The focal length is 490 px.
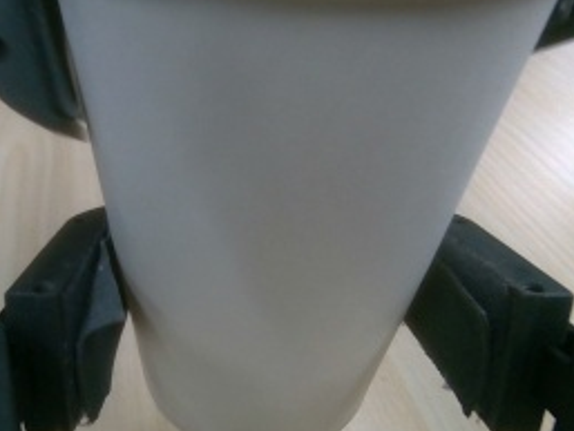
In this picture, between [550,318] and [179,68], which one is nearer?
[179,68]

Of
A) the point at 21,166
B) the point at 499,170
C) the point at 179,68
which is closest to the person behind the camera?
the point at 179,68

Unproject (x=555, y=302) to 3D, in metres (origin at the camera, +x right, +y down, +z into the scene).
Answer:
(0.036, 0.012, 0.072)

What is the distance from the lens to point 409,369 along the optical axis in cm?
17.4

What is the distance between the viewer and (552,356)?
0.238ft

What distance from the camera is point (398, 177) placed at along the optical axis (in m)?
0.057

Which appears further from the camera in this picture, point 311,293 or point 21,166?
point 21,166

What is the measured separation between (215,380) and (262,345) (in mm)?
13

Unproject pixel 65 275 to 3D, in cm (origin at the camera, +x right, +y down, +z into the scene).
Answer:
(-3.2, 0.9, 6.7)

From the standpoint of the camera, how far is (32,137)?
21.0 centimetres

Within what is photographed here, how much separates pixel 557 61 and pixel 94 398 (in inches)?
19.31

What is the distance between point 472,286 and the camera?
0.263 feet

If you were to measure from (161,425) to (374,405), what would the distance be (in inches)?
2.65

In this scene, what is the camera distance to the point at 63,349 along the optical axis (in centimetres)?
6.2

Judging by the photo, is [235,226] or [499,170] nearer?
[235,226]

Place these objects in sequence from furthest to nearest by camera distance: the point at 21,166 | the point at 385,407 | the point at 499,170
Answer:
the point at 499,170 → the point at 21,166 → the point at 385,407

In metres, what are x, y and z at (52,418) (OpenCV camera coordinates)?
(-0.033, 0.029, 0.065)

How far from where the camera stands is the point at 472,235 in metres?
0.089

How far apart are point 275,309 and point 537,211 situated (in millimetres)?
239

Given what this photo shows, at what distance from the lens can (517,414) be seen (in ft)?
0.250

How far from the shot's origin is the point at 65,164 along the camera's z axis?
203 mm

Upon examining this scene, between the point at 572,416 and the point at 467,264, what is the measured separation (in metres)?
0.024
